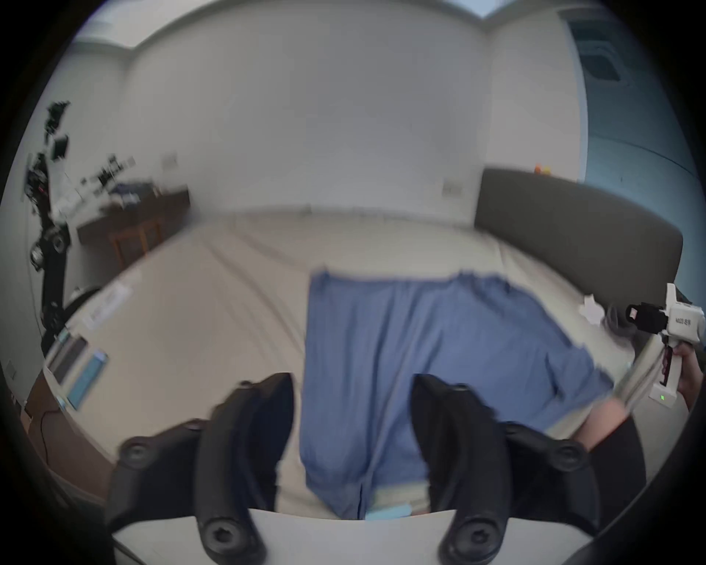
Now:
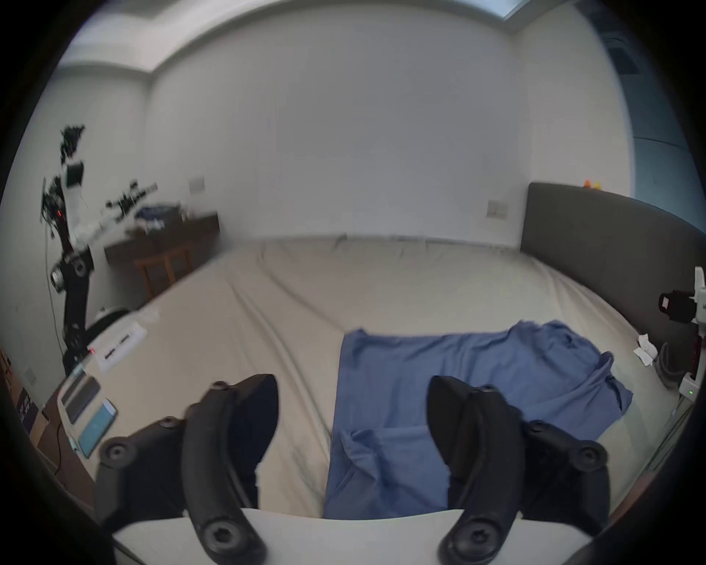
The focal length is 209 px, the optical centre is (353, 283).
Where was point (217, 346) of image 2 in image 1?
[202, 291]
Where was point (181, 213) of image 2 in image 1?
[153, 188]
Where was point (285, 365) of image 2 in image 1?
[264, 299]
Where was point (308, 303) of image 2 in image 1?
[279, 257]
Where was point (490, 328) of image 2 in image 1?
[437, 276]
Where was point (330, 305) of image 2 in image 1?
[299, 258]
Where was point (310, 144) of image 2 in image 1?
[281, 123]
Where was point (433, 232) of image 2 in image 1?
[392, 206]
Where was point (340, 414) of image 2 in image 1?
[311, 327]
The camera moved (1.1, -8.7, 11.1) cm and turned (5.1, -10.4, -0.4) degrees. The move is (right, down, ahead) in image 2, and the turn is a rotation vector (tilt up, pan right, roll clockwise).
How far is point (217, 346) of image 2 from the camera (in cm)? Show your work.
Match in image 1: (202, 291)
Lens distortion: too large to triangulate
Depth by eye ~ 42.6 cm
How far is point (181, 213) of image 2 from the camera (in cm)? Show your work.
Match in image 1: (153, 188)
Lens distortion: too large to triangulate
Depth by eye ~ 115.0 cm
